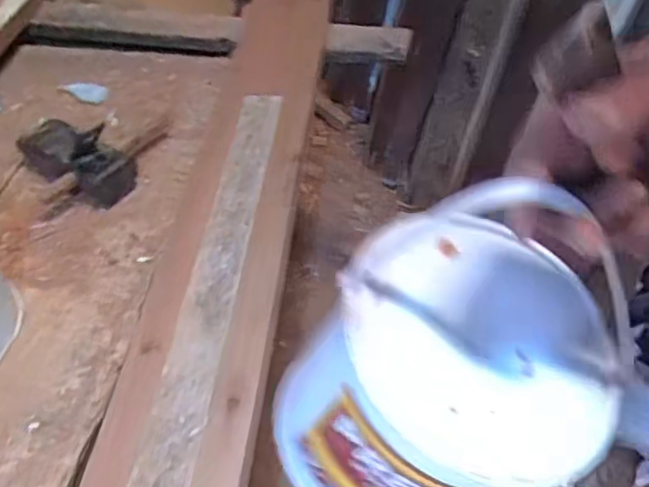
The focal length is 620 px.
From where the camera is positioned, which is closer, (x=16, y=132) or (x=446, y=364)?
(x=446, y=364)

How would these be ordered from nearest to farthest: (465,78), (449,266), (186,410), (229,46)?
1. (449,266)
2. (186,410)
3. (229,46)
4. (465,78)

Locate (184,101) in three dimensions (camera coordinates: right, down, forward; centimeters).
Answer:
(-22.5, -22.9, 99.3)

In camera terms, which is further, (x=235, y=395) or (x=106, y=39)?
(x=106, y=39)

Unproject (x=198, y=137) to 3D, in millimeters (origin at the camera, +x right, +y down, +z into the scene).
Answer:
(-188, -158, 919)

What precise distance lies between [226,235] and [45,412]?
260mm

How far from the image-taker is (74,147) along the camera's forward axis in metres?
0.846

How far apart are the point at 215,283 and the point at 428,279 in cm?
30.8

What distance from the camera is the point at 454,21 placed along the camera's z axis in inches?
46.12

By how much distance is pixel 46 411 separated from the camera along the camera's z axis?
0.636 meters

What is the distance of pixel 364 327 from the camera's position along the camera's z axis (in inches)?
14.19

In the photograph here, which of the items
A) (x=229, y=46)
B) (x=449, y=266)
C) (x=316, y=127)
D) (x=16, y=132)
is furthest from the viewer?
(x=316, y=127)

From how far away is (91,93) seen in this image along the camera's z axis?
1027mm

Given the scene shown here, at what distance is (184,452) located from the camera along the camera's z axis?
51.8 cm

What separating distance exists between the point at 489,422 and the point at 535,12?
41.96 inches

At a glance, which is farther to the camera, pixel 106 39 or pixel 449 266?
pixel 106 39

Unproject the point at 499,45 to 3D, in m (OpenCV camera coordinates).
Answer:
(0.355, -0.402, 1.256)

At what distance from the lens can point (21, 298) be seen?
0.738 meters

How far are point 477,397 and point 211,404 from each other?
0.275 meters

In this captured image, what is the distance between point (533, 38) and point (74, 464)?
3.791 ft

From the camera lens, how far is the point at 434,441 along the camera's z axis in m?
0.339

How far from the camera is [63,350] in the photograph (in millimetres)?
686

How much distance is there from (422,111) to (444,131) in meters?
0.085
